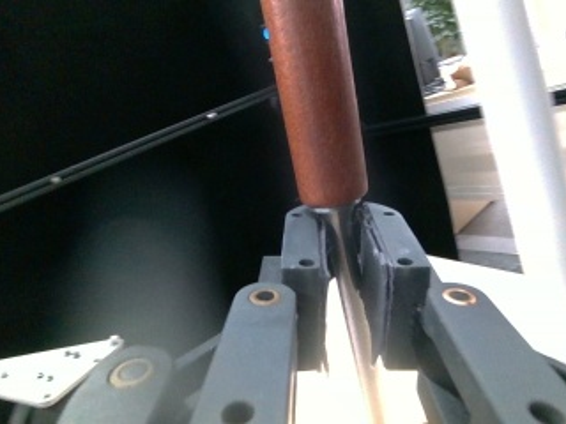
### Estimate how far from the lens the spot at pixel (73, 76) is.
I'd say 1.162m.

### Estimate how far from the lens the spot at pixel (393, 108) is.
I'd say 1.347m.

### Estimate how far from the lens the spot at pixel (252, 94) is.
I'd say 1.440m.

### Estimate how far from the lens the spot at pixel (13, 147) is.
I'd say 1.097m.

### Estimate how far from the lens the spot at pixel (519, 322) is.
I'd say 0.424m.

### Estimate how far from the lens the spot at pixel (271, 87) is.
I'd say 1.475m.

